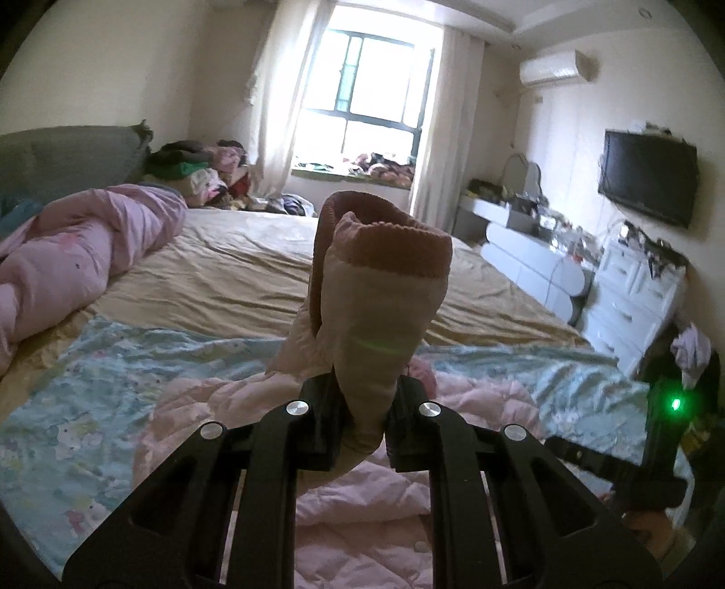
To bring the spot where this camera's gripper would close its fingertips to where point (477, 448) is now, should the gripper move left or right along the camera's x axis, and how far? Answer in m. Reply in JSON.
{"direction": "right", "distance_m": 0.032}

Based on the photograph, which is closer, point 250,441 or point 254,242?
point 250,441

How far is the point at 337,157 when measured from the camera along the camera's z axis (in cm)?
276.3

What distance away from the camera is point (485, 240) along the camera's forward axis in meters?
2.472

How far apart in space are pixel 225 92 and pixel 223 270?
240.3 cm

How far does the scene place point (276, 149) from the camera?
7.153 ft

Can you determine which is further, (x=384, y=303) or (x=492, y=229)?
(x=492, y=229)

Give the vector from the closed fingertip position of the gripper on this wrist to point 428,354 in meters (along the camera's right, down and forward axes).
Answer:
(0.143, 0.105, 0.449)

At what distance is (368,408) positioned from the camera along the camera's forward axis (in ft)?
0.260

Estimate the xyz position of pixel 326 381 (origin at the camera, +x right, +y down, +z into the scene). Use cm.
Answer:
(-1.1, 3.0, 8.7)

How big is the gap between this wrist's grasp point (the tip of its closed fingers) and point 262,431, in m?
0.071

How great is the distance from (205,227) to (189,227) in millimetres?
93

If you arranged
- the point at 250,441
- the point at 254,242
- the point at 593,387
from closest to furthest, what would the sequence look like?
the point at 250,441 → the point at 593,387 → the point at 254,242

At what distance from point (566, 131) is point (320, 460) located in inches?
107.11

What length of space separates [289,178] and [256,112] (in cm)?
75.9

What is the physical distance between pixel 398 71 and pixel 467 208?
1.982 metres

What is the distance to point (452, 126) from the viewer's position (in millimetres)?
2329

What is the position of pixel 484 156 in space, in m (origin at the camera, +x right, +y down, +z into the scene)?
(1.300, -1.418, 2.534)

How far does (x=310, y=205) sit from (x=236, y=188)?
0.696 metres

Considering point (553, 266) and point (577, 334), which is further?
point (553, 266)

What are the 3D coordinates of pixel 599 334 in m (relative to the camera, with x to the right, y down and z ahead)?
(1.290, 0.242, 1.094)

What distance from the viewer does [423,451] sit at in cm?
6.5

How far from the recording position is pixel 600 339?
1084 millimetres

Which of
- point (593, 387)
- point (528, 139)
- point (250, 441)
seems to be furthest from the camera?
point (528, 139)

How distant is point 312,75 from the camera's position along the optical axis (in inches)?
79.35

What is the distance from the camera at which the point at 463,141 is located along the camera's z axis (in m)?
2.427

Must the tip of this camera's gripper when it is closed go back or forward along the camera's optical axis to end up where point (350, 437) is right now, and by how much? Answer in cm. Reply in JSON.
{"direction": "back", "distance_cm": 4.7}
